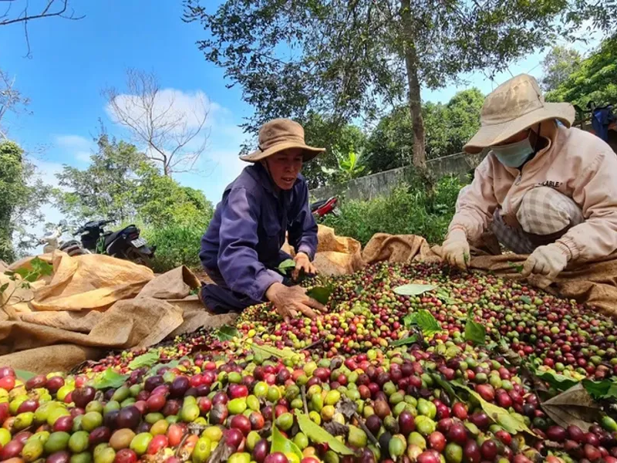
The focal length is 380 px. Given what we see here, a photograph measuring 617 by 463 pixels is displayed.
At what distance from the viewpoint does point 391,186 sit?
1176 centimetres

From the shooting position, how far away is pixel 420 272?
2632 millimetres

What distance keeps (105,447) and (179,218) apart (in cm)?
1591

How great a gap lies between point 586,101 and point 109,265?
929 inches

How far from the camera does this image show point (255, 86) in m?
7.13

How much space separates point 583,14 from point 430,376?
26.0ft

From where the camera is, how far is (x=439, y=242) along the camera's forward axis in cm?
506

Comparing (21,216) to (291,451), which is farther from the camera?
(21,216)

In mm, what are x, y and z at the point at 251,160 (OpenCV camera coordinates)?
(-386, -488, 2651)

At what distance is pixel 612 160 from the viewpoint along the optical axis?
2.03 m

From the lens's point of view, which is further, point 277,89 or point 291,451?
point 277,89

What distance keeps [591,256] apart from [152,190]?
1896 cm

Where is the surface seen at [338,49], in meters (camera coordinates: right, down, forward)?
(0.50, -2.98, 6.16)

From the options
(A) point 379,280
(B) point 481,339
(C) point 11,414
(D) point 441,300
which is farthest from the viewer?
(A) point 379,280

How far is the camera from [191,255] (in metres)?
8.53

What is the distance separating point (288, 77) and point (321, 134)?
1.22 meters

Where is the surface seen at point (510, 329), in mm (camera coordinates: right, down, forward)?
(902, 436, 1632)

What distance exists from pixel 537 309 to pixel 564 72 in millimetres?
40771

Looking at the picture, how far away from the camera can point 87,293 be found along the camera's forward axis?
3.14m

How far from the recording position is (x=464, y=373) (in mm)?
1098

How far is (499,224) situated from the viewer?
277 centimetres

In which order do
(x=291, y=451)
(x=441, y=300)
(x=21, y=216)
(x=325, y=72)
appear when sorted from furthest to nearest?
(x=21, y=216), (x=325, y=72), (x=441, y=300), (x=291, y=451)

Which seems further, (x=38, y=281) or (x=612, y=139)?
(x=612, y=139)
